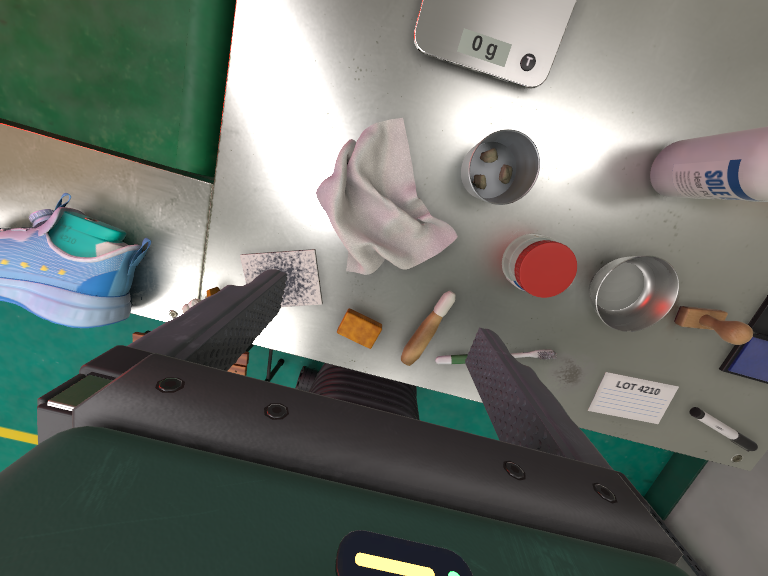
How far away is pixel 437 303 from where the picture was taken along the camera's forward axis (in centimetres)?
48.8

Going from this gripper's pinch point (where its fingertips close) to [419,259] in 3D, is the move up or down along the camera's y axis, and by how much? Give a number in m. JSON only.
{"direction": "up", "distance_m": 0.060}

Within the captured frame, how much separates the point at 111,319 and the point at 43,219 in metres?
0.152

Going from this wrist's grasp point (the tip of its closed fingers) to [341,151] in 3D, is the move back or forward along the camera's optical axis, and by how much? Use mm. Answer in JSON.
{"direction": "forward", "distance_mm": 225}

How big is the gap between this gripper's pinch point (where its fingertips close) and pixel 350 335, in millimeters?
318

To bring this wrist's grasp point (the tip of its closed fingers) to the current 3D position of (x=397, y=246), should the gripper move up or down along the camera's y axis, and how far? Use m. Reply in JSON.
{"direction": "up", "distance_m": 0.078}

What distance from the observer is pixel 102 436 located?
0.048 m

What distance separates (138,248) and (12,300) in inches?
6.03

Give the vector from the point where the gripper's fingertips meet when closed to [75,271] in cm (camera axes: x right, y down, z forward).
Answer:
(-39.7, -3.9, 23.6)

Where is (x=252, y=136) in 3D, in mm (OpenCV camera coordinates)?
(-175, -201, 432)

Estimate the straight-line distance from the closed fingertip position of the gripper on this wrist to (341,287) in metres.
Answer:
0.314

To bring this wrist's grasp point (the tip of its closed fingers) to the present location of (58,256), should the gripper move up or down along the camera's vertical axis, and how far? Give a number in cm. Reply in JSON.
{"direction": "up", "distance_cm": 5.8}

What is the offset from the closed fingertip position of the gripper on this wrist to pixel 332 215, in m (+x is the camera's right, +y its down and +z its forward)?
(-0.064, -0.112, 0.236)

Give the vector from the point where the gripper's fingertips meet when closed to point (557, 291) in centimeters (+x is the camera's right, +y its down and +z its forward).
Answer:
(22.9, -1.3, 23.9)

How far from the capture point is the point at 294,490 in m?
0.049

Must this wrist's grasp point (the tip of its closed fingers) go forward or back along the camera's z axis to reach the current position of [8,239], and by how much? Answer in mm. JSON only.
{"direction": "forward", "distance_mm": 223}

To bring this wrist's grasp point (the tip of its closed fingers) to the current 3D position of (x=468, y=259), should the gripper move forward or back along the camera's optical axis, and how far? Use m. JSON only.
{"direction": "forward", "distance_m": 0.293}

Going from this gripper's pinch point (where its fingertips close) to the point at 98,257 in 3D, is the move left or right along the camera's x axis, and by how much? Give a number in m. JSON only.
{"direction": "left", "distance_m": 0.370}

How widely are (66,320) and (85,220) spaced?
0.435ft

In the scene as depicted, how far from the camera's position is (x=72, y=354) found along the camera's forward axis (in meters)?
1.437
